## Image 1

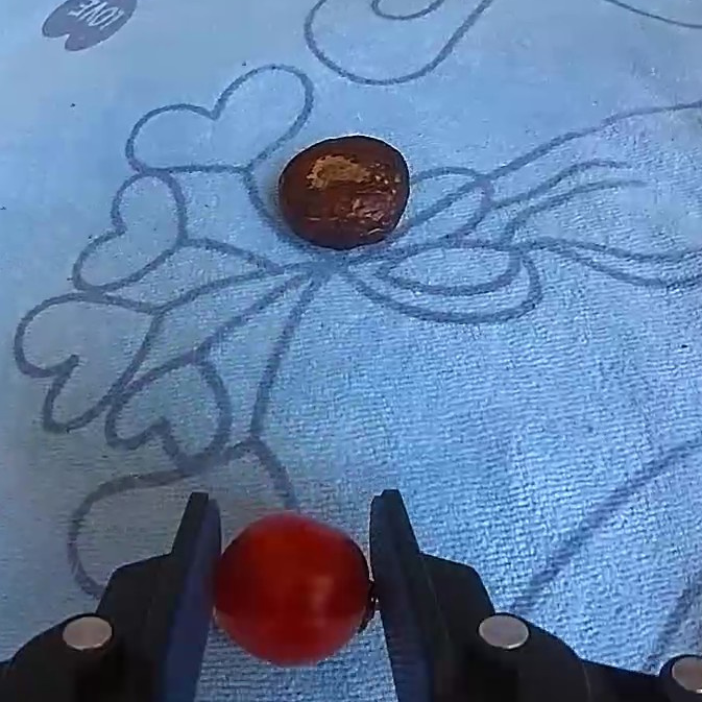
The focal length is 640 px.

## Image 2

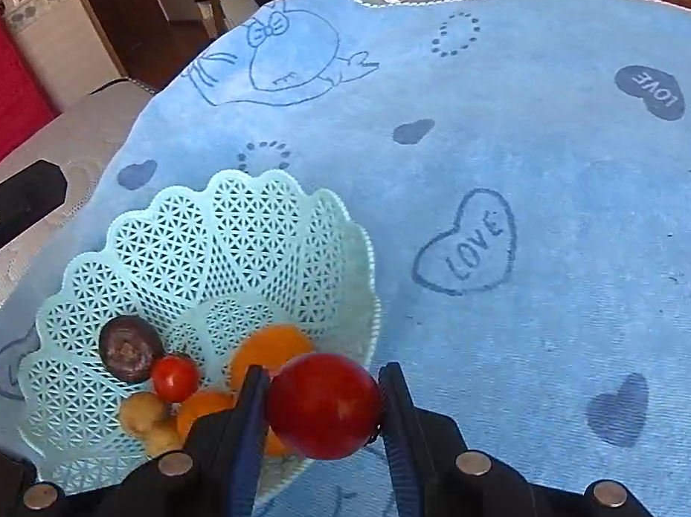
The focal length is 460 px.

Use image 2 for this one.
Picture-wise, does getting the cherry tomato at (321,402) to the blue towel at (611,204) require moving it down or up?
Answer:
Up
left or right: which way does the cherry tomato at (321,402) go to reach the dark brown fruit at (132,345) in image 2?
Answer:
Left
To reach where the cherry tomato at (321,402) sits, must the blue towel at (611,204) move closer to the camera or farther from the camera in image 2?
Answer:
Closer
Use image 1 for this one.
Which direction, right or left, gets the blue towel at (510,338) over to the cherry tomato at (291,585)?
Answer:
Left
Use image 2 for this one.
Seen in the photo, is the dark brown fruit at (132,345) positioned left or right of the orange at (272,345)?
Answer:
Left
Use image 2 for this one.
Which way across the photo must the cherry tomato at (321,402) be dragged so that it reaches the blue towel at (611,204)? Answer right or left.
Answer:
Right
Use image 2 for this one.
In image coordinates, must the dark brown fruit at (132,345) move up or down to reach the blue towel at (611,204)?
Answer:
Up
